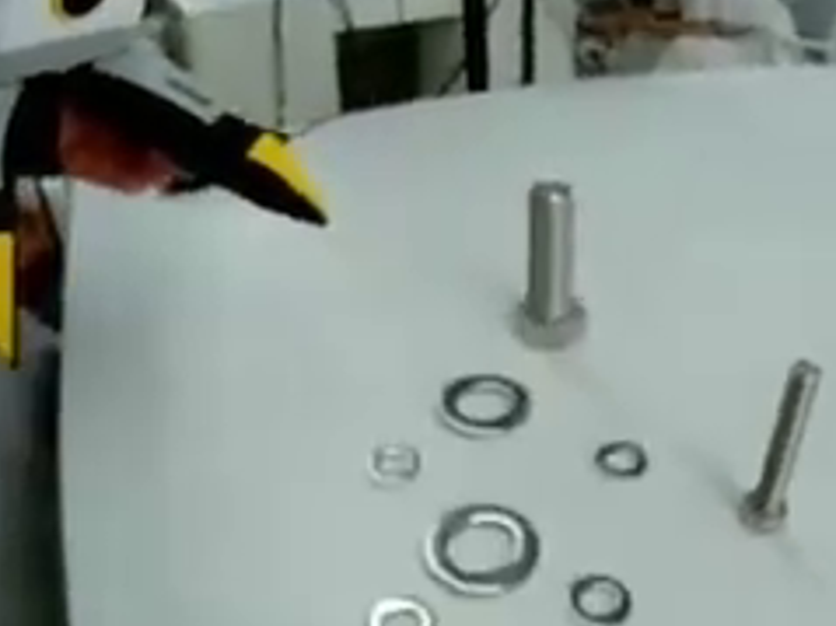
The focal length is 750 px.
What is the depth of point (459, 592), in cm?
21.1
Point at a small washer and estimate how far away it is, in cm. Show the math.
Location: (487, 407)
Edges: (442, 405), (529, 405)
Size in pixels = 529 - 442 = 87 px
Physical size: about 3.3 cm
Depth = focal length * physical size / size in pixels = 750 * 3.3 / 87 = 28.4 cm
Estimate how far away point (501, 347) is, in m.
0.314
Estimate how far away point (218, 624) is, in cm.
20.4
